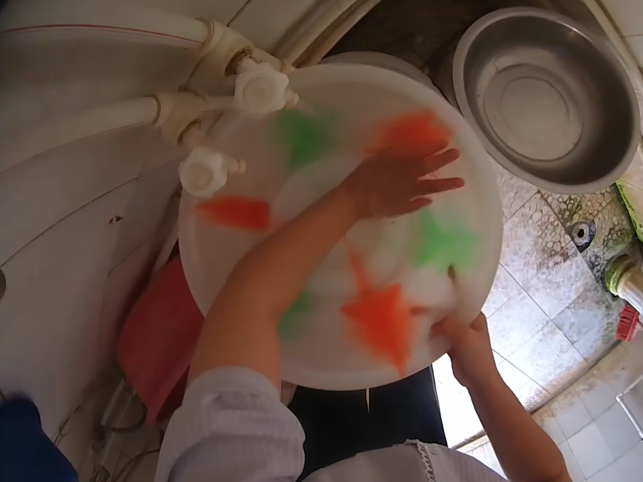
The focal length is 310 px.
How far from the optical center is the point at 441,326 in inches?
13.03

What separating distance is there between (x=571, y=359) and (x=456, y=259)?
1.75 metres

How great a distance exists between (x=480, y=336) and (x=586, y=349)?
1734 millimetres

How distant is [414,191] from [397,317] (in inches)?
6.88

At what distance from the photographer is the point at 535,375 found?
4.555 ft

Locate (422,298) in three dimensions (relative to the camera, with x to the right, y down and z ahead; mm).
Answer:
(137, 78, 405)

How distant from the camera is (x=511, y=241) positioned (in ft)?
3.43

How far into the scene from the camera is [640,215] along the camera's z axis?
79.9 centimetres

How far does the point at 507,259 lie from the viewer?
3.563 feet

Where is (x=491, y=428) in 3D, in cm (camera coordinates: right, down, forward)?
(19.8, 23.3, 29.1)

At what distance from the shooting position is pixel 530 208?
979mm

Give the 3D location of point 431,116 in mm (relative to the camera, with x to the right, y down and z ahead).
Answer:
(124, -153, 338)

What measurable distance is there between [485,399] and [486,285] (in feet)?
0.46

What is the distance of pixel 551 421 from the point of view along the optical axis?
135.1 cm

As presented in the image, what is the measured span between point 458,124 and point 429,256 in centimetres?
19.3

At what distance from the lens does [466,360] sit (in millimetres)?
307

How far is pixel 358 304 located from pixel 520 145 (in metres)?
0.47

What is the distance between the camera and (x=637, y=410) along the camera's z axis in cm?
82.8
